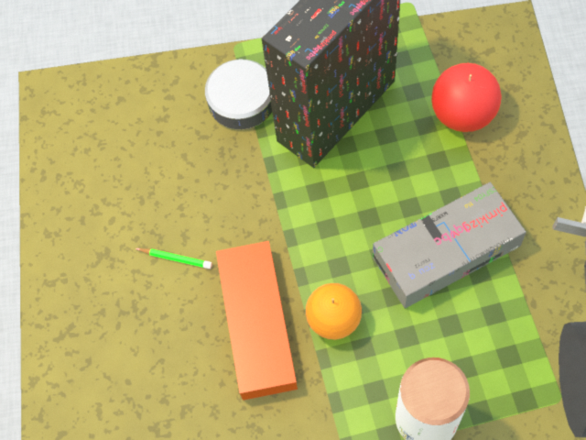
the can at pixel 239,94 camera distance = 46.0 inches.
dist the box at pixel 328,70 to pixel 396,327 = 11.6 inches.
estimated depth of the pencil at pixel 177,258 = 43.8 inches.
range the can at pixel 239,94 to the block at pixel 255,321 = 11.3 inches.
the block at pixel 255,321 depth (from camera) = 41.4 inches.
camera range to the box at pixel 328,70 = 39.8 inches.
